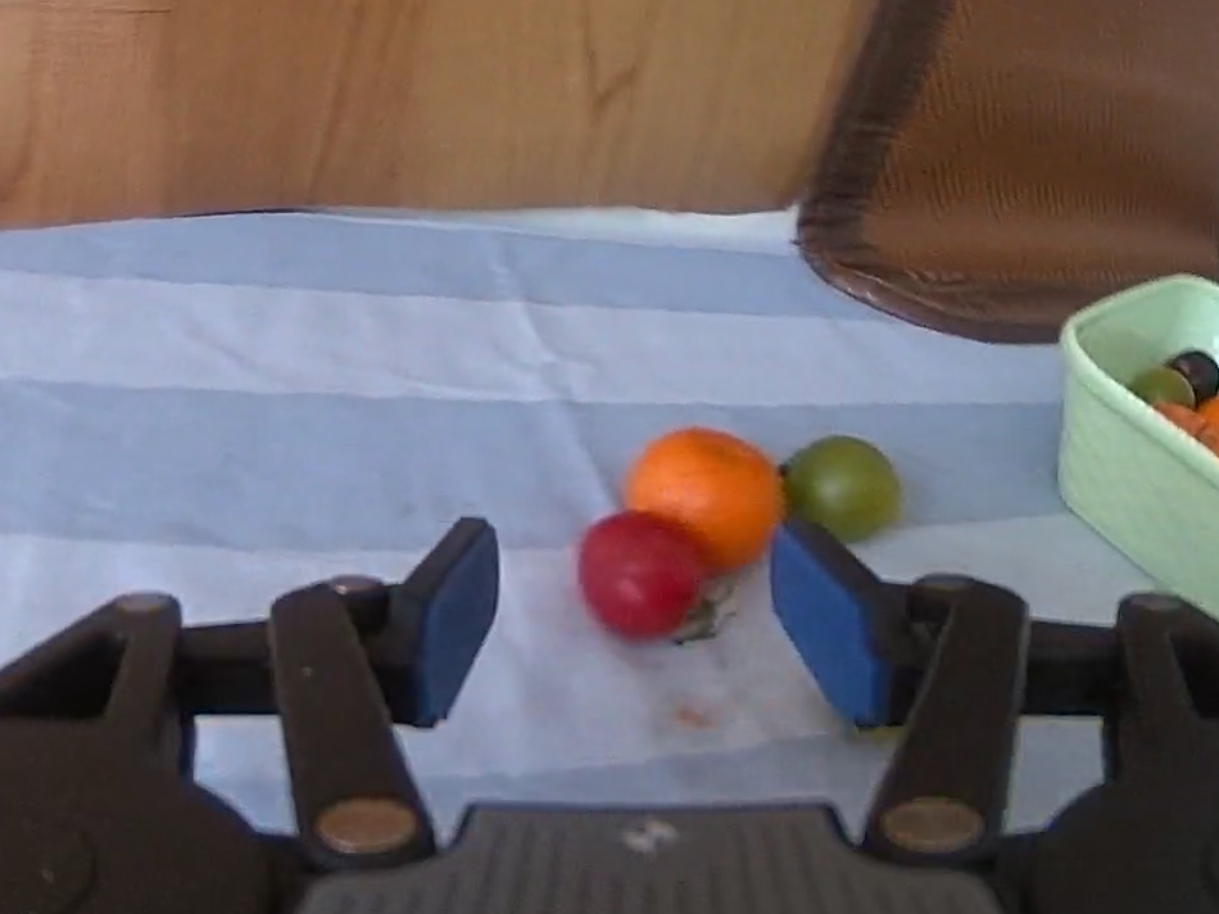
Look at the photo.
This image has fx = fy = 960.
(1) Tap the small red fruit at 635,560 on its side farthest from the green fruit at 842,485. Does it scoot right or left as the camera sees it?
Solution: right
(2) If the green fruit at 842,485 tows the small red fruit at 635,560 behind it, which way is the pair heading in the image, left or right?
Solution: right
(3) Is the part of the pale green basket at 1141,479 lost if only the right half of the frame is kept?
Solution: no
(4) To find the pale green basket at 1141,479 in a copy of this photo flipped top-to-bottom, should you look on the left or right?
Solution: right
